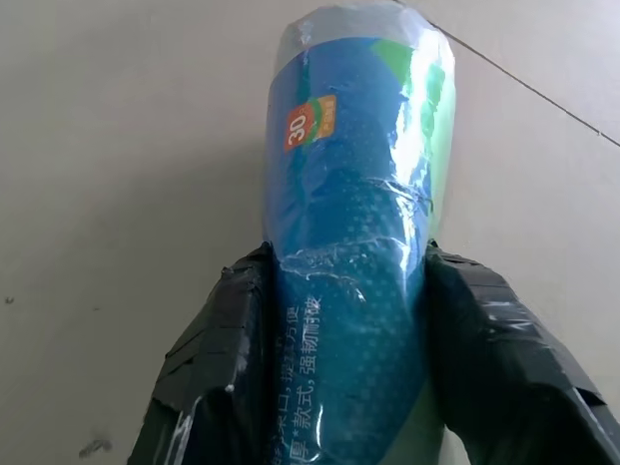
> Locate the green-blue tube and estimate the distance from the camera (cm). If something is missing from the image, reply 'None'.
[350, 143], 8.2 cm
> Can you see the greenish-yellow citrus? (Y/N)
N
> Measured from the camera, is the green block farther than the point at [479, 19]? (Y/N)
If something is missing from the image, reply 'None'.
None
